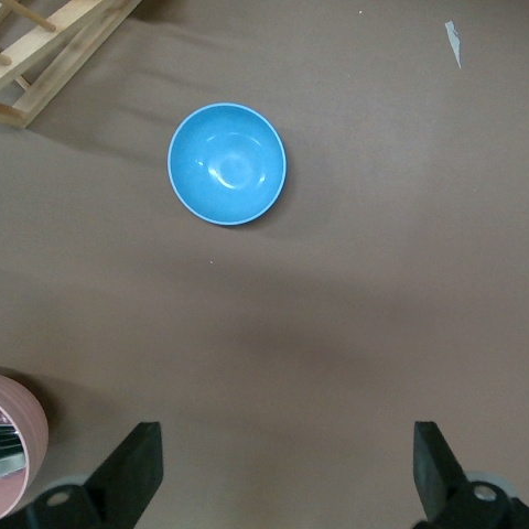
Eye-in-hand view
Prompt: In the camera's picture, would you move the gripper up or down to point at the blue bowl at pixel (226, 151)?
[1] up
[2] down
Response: [1]

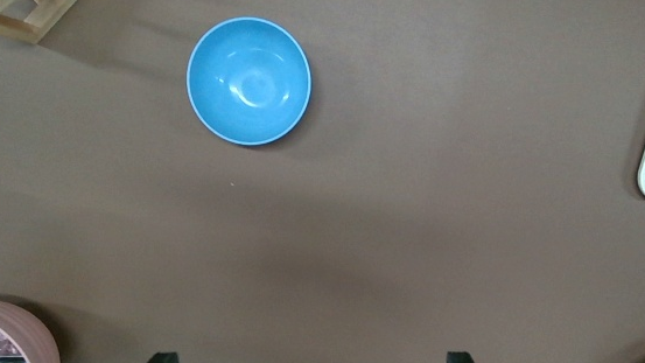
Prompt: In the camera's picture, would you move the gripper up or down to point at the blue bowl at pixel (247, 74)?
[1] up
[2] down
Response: [1]

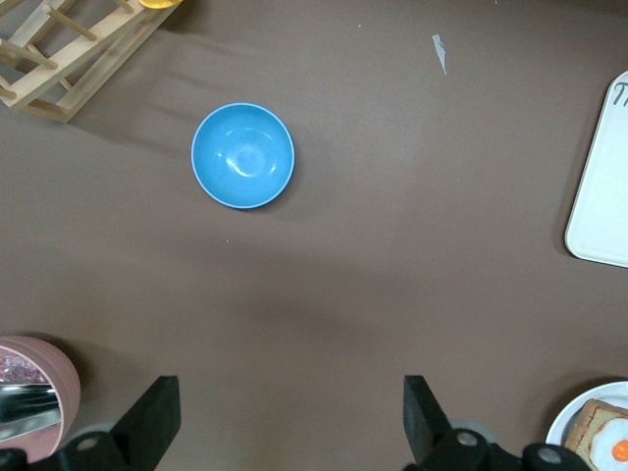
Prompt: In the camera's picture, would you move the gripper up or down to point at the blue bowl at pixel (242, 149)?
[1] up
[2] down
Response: [1]

